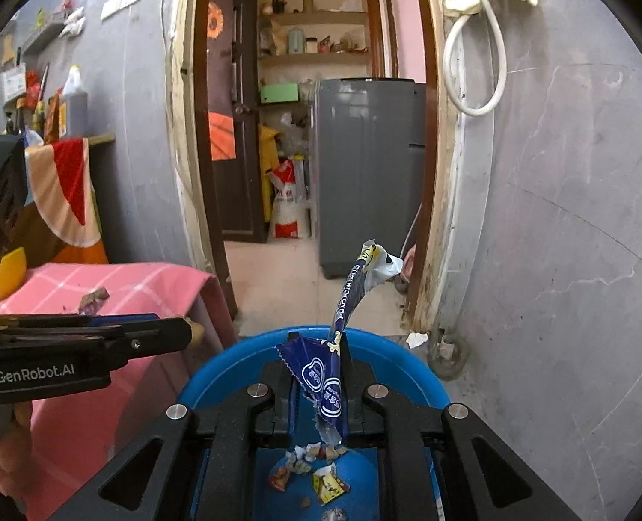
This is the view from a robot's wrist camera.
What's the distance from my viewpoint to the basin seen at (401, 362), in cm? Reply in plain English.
The camera is separated from the basin seen at (401, 362) by 26 centimeters.

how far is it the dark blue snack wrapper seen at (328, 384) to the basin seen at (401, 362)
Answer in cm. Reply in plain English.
Taking depth into account, the dark blue snack wrapper seen at (328, 384) and the basin seen at (401, 362) are 22 centimeters apart.

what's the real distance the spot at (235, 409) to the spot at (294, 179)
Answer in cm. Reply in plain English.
Between the spot at (235, 409) and the spot at (294, 179), the distance is 153 centimeters.

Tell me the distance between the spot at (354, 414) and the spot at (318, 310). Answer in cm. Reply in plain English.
The distance separating the spot at (354, 414) and the spot at (318, 310) is roughly 94 centimeters.

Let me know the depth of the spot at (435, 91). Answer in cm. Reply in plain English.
The distance between the lens and the spot at (435, 91) is 56 centimeters.

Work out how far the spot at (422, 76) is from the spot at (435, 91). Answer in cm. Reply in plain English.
The segment joining the spot at (422, 76) and the spot at (435, 91) has a length of 62 centimeters.

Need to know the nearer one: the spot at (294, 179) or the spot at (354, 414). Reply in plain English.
Between the spot at (354, 414) and the spot at (294, 179), the nearer to the camera turns out to be the spot at (354, 414).

